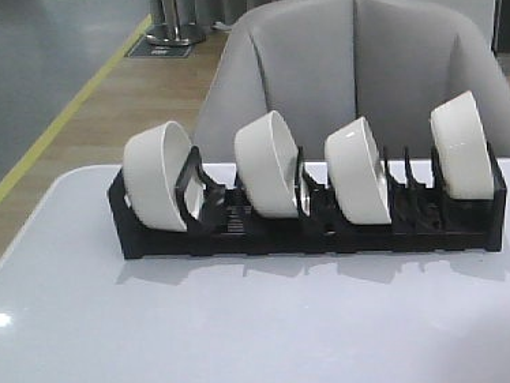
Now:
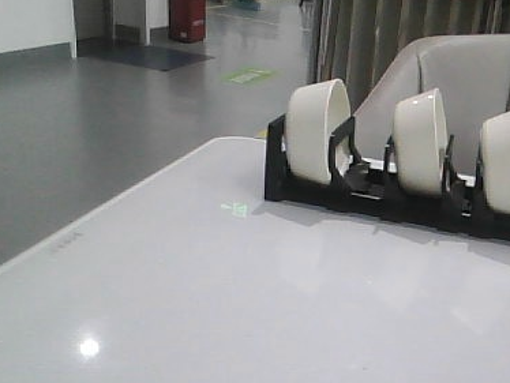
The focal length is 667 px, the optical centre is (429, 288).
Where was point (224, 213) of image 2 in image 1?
[87, 291]
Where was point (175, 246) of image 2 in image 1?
[46, 354]
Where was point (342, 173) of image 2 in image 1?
[198, 214]
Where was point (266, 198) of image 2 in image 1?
[126, 257]
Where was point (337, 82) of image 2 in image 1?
[167, 126]
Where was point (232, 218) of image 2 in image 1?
[97, 296]
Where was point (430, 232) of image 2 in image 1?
[298, 258]
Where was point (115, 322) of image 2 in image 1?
out of view
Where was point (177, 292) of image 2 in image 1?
out of view
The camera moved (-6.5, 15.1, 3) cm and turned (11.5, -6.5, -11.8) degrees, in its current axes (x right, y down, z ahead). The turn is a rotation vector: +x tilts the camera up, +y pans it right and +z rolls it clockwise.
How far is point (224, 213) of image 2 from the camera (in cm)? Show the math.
Match in image 1: (87, 291)
Lens distortion: small
Corrected for the turn = (87, 291) rotated by (-11.5, 6.5, 11.8) degrees = (167, 362)
Shift in y = 362 - 213 = 149 px
Pixels from centre = 362 - 288 = 74 px
Depth = (focal length * move down - pixels from centre * move ahead) / shift = (667 * 15.1 - 74 * 3) / 149 = (10071.7 - 222) / 149 = 9849.7 / 149 = 66.1 cm
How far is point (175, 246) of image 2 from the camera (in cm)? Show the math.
Match in image 1: (46, 354)
Lens distortion: small
Corrected for the turn = (46, 354) rotated by (-11.5, 6.5, 11.8) degrees = (113, 414)
Shift in y = 414 - 246 = 168 px
Pixels from centre = 414 - 288 = 126 px
Depth = (focal length * move down - pixels from centre * move ahead) / shift = (667 * 15.1 - 126 * 3) / 168 = (10071.7 - 378) / 168 = 9693.7 / 168 = 57.7 cm
